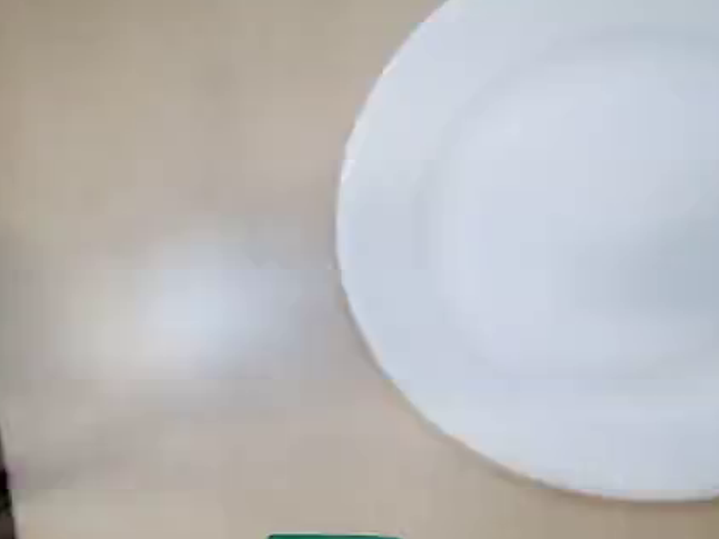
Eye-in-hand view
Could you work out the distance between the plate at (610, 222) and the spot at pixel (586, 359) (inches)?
Roughly 1.9 inches.
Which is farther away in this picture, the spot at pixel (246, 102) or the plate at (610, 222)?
It's the spot at pixel (246, 102).
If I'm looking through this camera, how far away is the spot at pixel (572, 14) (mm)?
214 millimetres or so.
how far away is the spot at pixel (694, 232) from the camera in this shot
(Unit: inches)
Maybe 8.5 inches.
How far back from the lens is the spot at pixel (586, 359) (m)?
0.230 metres from the camera.
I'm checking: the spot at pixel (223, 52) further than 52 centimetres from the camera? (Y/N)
N.
